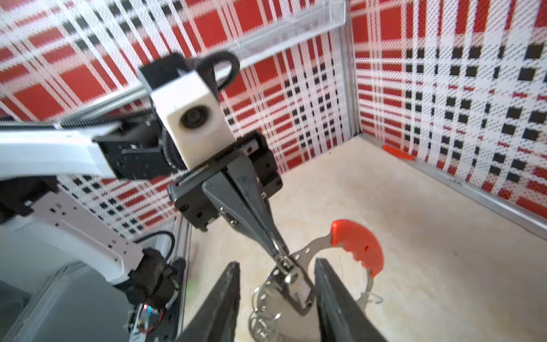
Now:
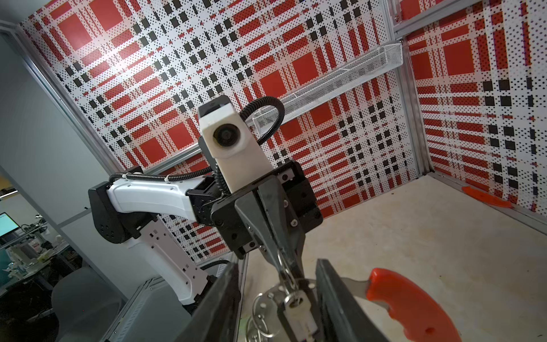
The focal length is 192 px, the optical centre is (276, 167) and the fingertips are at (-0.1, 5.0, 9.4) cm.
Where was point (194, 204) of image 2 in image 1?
[108, 153]
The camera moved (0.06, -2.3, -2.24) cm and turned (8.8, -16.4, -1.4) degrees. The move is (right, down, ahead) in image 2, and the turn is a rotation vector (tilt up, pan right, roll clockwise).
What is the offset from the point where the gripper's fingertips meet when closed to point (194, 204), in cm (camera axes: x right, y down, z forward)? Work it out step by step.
Same point in image 1: (108, 153)
Lens distortion: small, but non-square pixels can throw off triangulation
Depth ≈ 31.2 cm
Right of the camera ≈ -13.3 cm
Down from the camera ≈ 5.8 cm
Offset = (right, down, depth) - fingertips = (-13.3, 5.8, 31.2) - (-0.1, 5.0, 9.4) = (-13.2, 0.8, 21.8) cm
Would the fingertips close on that exact spot? no
